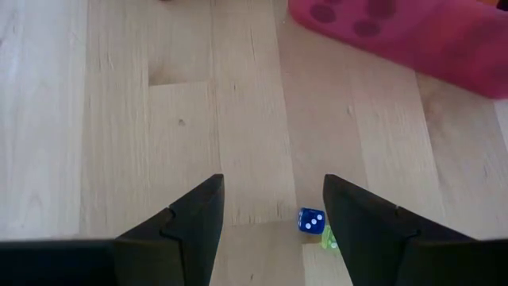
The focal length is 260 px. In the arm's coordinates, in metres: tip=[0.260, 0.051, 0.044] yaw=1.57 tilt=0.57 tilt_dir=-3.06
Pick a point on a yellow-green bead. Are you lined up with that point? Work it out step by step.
Yellow-green bead: pixel (325, 237)
Where the gripper would land: (273, 191)
Error right in the image: about 0.031 m
Error up in the image: about -0.027 m
Image right, in the arm's axes = (cos(yaw), sin(yaw)) = (cos(1.57), sin(1.57)) = (0.001, 1.000)
Image up, in the arm's axes = (-sin(yaw), cos(yaw)) = (-1.000, 0.001)
Move = error right * image right + error up * image up = 0.031 * (0.001, 1.000) + (-0.027) * (-1.000, 0.001) = (0.027, 0.031) m
New position = tip + move = (0.260, 0.051) + (0.027, 0.031) = (0.287, 0.082) m
Length of the move = sqrt(0.027^2 + 0.031^2) = 0.041 m
Lined up (within 0.02 m)? 0.041 >= 0.02, so no
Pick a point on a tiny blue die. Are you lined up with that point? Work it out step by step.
Tiny blue die: pixel (312, 220)
Where the gripper would land: (273, 191)
Error right in the image: about 0.022 m
Error up in the image: about -0.017 m
Image right, in the arm's axes = (cos(yaw), sin(yaw)) = (cos(1.57), sin(1.57)) = (0.001, 1.000)
Image up, in the arm's axes = (-sin(yaw), cos(yaw)) = (-1.000, 0.001)
Move = error right * image right + error up * image up = 0.022 * (0.001, 1.000) + (-0.017) * (-1.000, 0.001) = (0.017, 0.022) m
New position = tip + move = (0.260, 0.051) + (0.017, 0.022) = (0.277, 0.073) m
Length of the move = sqrt(0.017^2 + 0.022^2) = 0.028 m
Lined up (within 0.02 m)? 0.028 >= 0.02, so no
